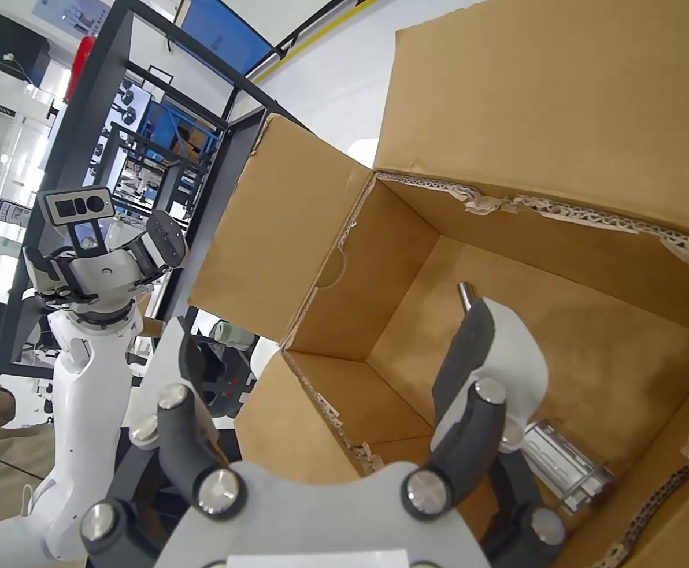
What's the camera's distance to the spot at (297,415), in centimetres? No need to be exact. 27 centimetres.
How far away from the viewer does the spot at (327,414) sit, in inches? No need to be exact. 10 inches.
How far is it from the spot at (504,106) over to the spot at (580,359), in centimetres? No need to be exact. 24 centimetres.
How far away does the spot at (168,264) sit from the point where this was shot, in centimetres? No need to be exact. 29 centimetres.
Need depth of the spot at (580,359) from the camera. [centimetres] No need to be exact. 26 centimetres.
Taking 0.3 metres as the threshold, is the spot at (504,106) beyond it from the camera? No.
